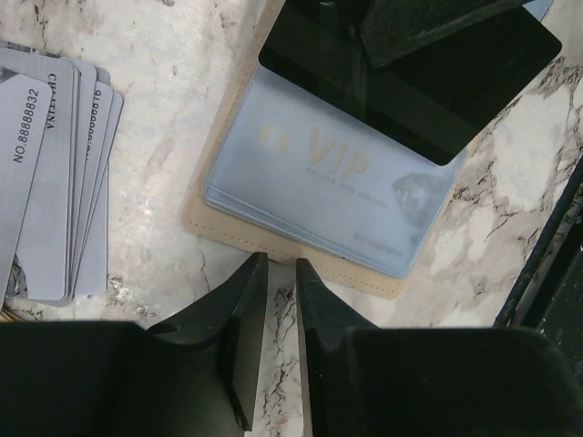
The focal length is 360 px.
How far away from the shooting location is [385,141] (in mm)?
140

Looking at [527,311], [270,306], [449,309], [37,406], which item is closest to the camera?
[37,406]

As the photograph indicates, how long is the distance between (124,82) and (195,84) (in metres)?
0.03

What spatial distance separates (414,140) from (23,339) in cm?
13.1

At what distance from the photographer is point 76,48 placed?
4.75 inches

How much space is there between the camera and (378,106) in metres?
0.12

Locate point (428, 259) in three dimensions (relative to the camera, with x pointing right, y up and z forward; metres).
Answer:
(0.064, -0.017, 0.170)

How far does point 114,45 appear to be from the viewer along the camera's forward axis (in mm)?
123

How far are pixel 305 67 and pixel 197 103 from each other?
44mm

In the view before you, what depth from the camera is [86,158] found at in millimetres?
127

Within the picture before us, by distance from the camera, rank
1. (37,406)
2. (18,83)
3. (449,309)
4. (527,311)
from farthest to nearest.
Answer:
1. (527,311)
2. (449,309)
3. (18,83)
4. (37,406)

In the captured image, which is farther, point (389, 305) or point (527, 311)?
point (527, 311)

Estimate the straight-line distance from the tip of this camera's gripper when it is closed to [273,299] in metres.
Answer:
0.02

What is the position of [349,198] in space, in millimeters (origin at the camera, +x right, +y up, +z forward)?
(22, 10, 145)

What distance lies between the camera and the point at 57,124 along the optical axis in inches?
4.71

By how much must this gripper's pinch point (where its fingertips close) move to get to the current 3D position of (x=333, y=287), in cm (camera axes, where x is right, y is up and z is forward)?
(2.4, -1.0, 1.1)

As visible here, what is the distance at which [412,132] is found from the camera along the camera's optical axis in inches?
5.19

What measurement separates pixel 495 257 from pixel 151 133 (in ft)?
0.55

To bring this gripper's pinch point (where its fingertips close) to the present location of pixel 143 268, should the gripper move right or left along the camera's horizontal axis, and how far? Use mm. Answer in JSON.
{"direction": "left", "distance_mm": 54}

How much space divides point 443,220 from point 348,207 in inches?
2.06

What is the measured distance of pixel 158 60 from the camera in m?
0.13

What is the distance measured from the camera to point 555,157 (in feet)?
0.56

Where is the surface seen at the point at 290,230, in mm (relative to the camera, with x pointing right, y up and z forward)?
(-2, -3, 144)

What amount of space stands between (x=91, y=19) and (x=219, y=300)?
10.5 centimetres

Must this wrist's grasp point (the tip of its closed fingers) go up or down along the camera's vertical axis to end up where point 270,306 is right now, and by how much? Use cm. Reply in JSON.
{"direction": "down", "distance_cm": 1.8}
